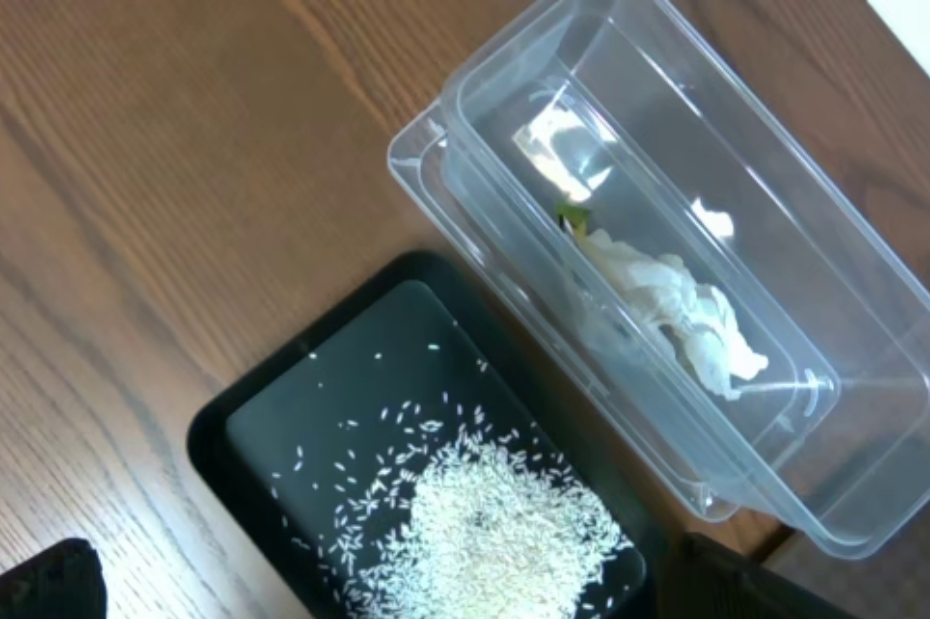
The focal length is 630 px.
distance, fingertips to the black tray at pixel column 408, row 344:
30.8 centimetres
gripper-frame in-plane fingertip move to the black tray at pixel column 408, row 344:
1.9 centimetres right; 10.2 centimetres down
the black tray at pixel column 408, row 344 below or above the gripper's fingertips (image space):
above
